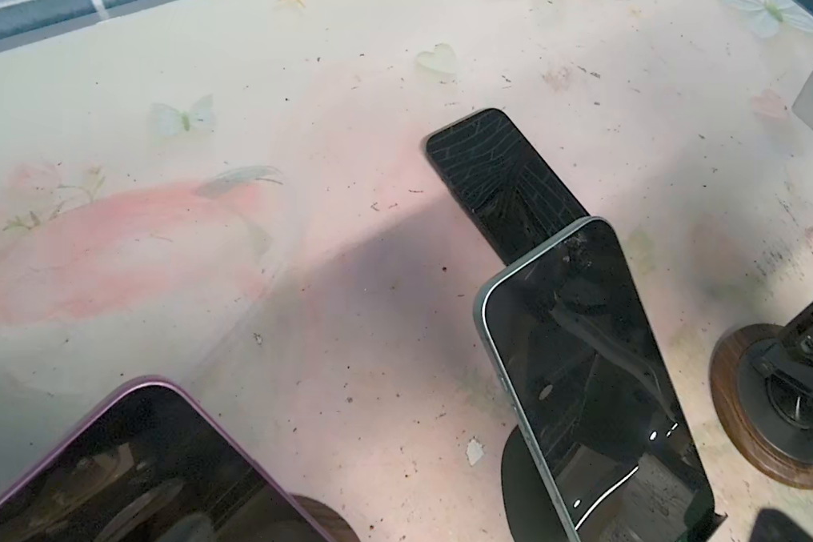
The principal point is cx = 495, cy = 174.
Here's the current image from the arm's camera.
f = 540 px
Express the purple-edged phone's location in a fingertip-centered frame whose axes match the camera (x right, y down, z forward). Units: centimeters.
(-9.9, 2.8, 6.2)
